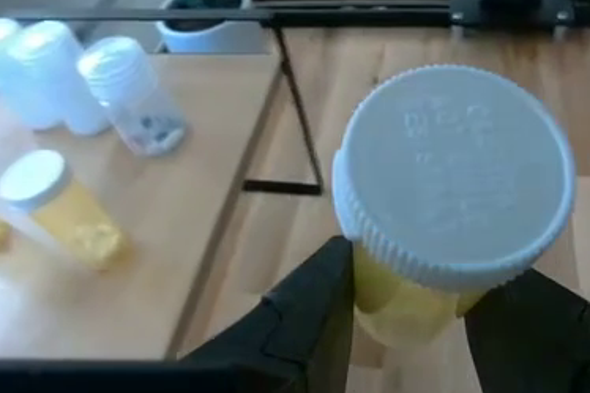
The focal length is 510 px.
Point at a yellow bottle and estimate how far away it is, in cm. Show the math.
Pixel: (41, 190)
Edge pixels: (13, 163), (124, 251)
Span in pixels = sqrt((124 - 13)**2 + (251 - 163)**2) = 142 px
True span ~ 6.2 cm
Distance from the camera = focal length * true span / span in pixels = 510 * 6.2 / 142 = 22.3 cm
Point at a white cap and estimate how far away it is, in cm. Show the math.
Pixel: (455, 168)
Edge pixels: (348, 124), (560, 230)
Span in pixels = sqrt((560 - 348)**2 + (230 - 124)**2) = 237 px
True span ~ 2.9 cm
Distance from the camera = focal length * true span / span in pixels = 510 * 2.9 / 237 = 6.2 cm
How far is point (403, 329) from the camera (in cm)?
10.2
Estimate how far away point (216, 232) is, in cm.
25.4
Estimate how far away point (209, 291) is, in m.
0.399
